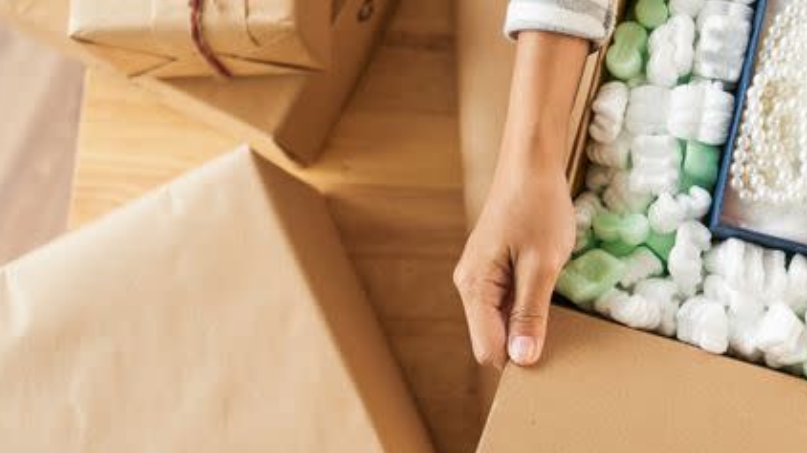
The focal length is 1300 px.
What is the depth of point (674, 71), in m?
0.779
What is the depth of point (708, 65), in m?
0.780
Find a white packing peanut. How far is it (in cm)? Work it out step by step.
Pixel: (721, 39)
Endpoints: (716, 79), (729, 0)
Apparent size = √((729 - 716)² + (79 - 0)²) = 80 px
Physical size ≈ 4.8 cm
Distance from the camera = focal length × physical size / apparent size = 1300 × 4.8 / 80 = 78.0 cm
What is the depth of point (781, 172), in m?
0.764
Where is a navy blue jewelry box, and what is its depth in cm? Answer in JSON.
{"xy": [739, 109], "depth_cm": 76.6}
